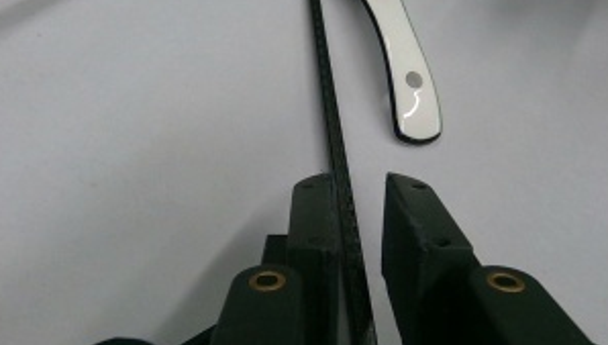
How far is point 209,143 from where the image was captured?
136mm

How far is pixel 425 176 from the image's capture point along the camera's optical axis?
0.142m

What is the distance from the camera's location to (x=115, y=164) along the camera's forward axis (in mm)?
128

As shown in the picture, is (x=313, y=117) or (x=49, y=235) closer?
(x=49, y=235)

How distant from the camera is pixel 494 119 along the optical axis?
161 millimetres

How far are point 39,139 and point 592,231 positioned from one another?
0.173 metres

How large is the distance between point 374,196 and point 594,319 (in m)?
0.073

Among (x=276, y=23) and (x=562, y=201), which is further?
(x=276, y=23)

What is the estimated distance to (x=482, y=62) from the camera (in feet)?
0.581

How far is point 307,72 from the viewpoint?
159 mm

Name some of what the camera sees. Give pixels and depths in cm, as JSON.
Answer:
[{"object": "black chopstick", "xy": [327, 123], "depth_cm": 14.5}]

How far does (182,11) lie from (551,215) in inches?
5.81

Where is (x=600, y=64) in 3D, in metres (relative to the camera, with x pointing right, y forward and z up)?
(0.130, 0.189, 0.047)

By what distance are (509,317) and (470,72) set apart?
13.3cm

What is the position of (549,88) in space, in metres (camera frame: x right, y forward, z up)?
(0.099, 0.175, 0.034)

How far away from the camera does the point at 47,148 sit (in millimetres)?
128

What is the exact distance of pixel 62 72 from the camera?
5.61 inches

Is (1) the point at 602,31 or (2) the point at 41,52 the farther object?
(1) the point at 602,31
